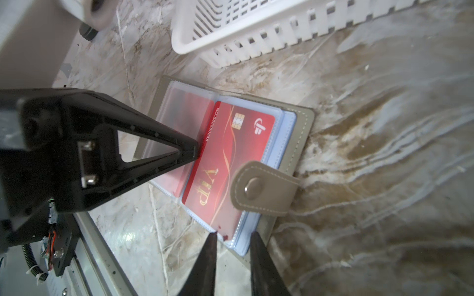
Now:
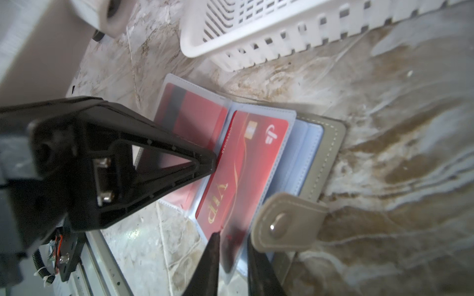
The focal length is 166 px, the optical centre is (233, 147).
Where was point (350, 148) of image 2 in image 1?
[319, 132]
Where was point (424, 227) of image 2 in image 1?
[375, 193]
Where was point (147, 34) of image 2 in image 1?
[140, 34]
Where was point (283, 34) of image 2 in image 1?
[264, 34]
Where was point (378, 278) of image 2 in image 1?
[341, 238]
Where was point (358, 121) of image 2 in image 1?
[326, 109]
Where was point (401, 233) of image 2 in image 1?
[359, 200]
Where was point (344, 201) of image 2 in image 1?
[315, 177]
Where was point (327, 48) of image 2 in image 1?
[302, 46]
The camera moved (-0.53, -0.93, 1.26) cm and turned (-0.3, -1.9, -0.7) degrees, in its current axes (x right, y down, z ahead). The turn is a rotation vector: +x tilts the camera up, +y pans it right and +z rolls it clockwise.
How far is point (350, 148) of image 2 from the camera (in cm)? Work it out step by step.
In image 1: (319, 132)
Lens distortion: small
With the camera's turn undone = (319, 132) rotated by (0.3, 1.9, 0.7) degrees = (326, 132)
Shift in x = 326 − 350 = -24 px
Pixels from centre = 326 − 233 = 93 px
Depth = (focal length × move right − pixels from centre × move ahead) ÷ shift = (166 × (-0.53) − 93 × 1.26) ÷ (-24) = (-87.98 − 117.18) ÷ (-24) = -205.16 ÷ (-24) = 8.5 cm
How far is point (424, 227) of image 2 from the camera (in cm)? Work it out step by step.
In image 1: (375, 193)
Lens distortion: small
With the camera's turn undone = (375, 193) rotated by (0.3, 1.9, 0.7) degrees = (384, 195)
Shift in x = 384 − 424 = -40 px
Pixels from centre = 384 − 233 = 151 px
Depth = (focal length × move right − pixels from centre × move ahead) ÷ shift = (166 × (-0.53) − 151 × 1.26) ÷ (-40) = (-87.98 − 190.26) ÷ (-40) = -278.24 ÷ (-40) = 7.0 cm
